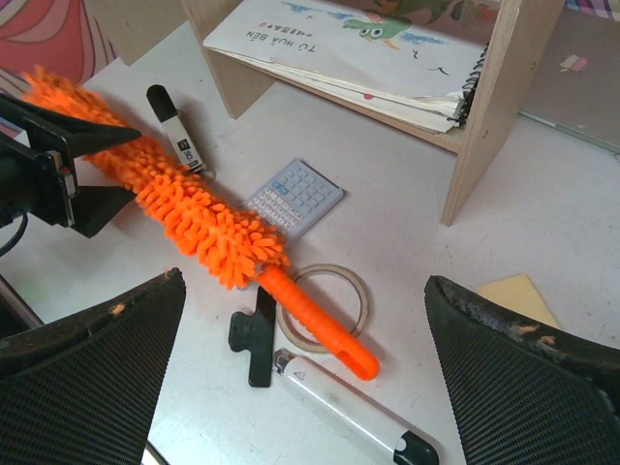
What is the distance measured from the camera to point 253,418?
350mm

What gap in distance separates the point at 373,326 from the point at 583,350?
0.998 feet

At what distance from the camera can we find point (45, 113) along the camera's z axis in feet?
1.18

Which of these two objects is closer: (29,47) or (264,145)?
(264,145)

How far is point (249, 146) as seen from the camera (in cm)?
51.1

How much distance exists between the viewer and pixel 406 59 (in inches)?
13.51

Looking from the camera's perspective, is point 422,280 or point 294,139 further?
point 294,139

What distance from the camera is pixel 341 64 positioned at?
0.35 metres

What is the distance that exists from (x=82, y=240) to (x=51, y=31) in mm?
386

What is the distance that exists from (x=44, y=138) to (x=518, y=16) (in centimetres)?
37.4

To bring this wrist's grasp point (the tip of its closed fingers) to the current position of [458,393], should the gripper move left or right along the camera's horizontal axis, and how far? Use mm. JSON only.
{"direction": "right", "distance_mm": 47}

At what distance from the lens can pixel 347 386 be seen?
1.151 ft

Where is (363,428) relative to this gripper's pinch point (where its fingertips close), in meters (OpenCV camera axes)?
(0.048, 0.145, 0.173)

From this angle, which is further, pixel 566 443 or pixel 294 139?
pixel 294 139

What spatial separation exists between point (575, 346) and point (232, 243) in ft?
1.02

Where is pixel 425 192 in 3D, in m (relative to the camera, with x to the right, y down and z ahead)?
(0.134, -0.051, 0.438)

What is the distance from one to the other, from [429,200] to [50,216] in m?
0.39

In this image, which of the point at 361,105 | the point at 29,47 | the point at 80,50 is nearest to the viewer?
the point at 361,105

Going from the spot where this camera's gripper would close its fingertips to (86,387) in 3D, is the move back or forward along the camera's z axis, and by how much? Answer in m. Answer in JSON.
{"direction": "back", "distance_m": 0.065}

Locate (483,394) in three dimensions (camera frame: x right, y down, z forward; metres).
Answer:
(0.046, 0.042, 0.100)

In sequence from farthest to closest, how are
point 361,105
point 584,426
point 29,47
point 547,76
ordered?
point 29,47 > point 547,76 > point 361,105 > point 584,426

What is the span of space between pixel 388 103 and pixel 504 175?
0.19m

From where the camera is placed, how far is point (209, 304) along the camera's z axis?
41.0cm

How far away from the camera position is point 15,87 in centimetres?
61.3

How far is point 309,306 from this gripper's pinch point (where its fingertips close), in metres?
0.21

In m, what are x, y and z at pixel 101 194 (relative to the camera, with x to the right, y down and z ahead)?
(-0.229, -0.047, 0.420)

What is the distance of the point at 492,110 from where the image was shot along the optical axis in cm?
29.4
